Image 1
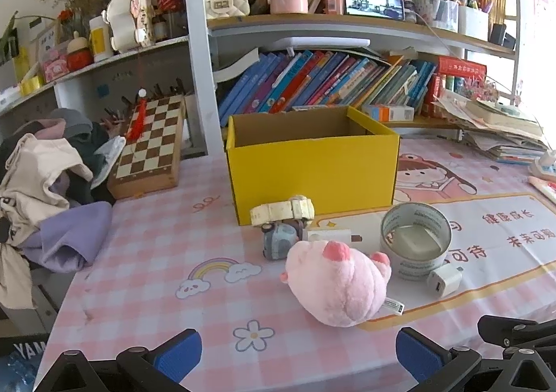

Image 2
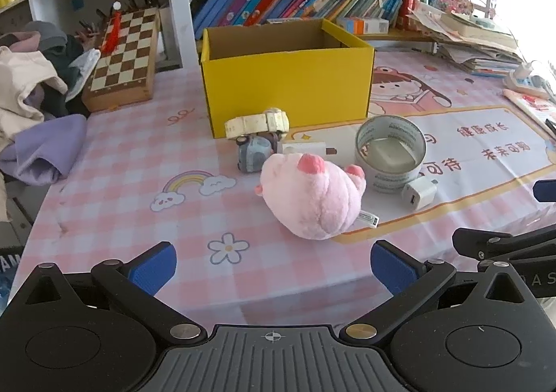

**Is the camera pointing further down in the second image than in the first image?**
Yes.

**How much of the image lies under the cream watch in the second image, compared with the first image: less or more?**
More.

